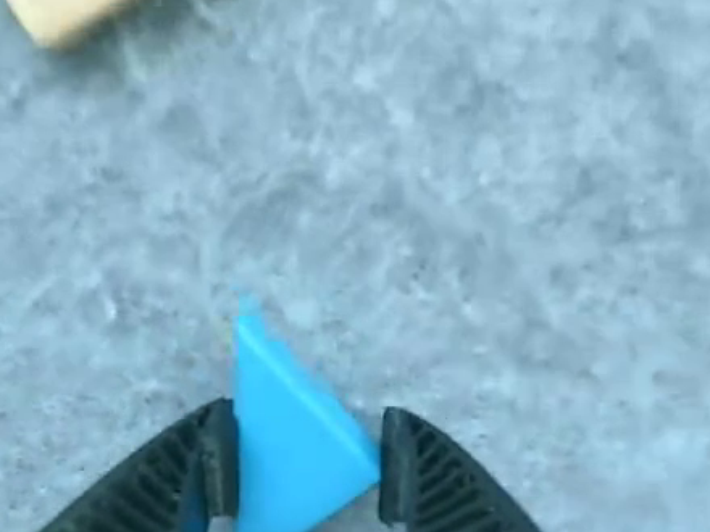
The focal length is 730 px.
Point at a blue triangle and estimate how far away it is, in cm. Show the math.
Location: (310, 458)
Opposite edges: (239, 442), (373, 442)
Span in pixels = 373 - 239 = 134 px
True span ~ 2.3 cm
Depth = focal length * true span / span in pixels = 730 * 2.3 / 134 = 12.5 cm
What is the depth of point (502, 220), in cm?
11.5
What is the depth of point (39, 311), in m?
0.128
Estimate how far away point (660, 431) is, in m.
0.126
